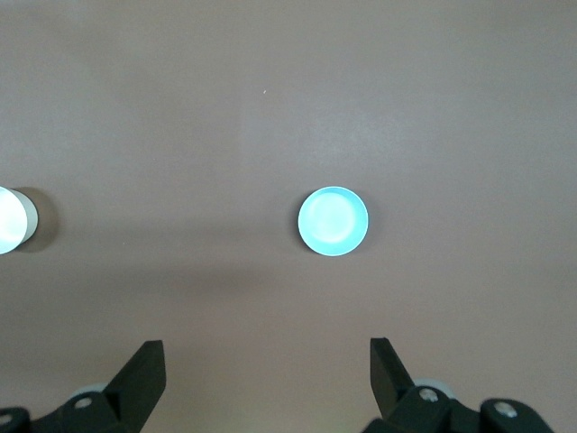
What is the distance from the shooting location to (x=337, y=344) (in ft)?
2.22

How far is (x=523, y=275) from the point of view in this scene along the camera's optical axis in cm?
66.1

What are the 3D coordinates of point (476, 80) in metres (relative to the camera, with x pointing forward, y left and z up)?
(0.613, -0.329, 0.243)

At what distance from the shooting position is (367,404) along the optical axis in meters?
0.69

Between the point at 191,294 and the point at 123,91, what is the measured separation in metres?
0.39

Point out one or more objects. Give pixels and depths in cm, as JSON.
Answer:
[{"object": "blue bowl", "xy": [334, 221], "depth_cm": 63.6}, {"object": "white bowl", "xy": [10, 221], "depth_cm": 59.5}]

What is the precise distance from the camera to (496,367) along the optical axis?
0.69 m

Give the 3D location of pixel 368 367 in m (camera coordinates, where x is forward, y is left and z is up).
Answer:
(0.683, -0.152, -0.294)

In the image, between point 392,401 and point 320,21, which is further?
point 320,21

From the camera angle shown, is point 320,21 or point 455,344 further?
point 455,344

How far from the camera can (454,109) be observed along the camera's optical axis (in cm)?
61.9

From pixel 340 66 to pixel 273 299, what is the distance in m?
0.44

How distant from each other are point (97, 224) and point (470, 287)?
2.328 ft

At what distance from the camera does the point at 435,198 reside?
2.101 feet

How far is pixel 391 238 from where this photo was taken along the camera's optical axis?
2.132 ft

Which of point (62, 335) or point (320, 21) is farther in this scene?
point (62, 335)

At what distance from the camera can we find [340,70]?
1.995ft

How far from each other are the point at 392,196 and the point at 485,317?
0.30 metres
